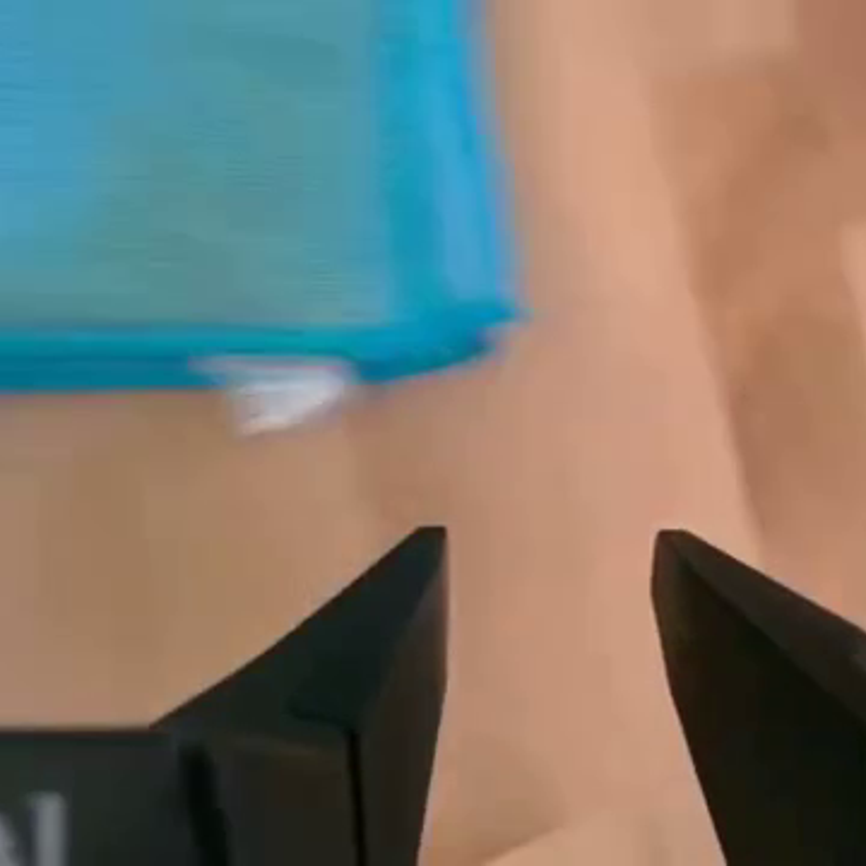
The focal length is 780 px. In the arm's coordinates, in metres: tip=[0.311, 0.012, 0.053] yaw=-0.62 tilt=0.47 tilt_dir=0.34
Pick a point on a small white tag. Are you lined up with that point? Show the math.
Small white tag: pixel (275, 393)
Where the gripper would land: (457, 521)
Offset right in the picture: about -0.039 m
Offset up in the picture: about 0.027 m
Picture right, in the arm's axes = (cos(yaw), sin(yaw)) = (cos(-0.62), sin(-0.62)) = (0.814, -0.581)
Picture up, in the arm's axes = (-sin(yaw), cos(yaw)) = (0.581, 0.814)
Move = offset right * picture right + offset up * picture up = -0.039 * (0.814, -0.581) + 0.027 * (0.581, 0.814) = (-0.016, 0.045) m
New position = tip + move = (0.311, 0.012) + (-0.016, 0.045) = (0.295, 0.057) m
Distance to move = sqrt((-0.016)^2 + 0.045^2) = 0.048 m
Lined up (within 0.02 m)? 0.048 >= 0.02, so no
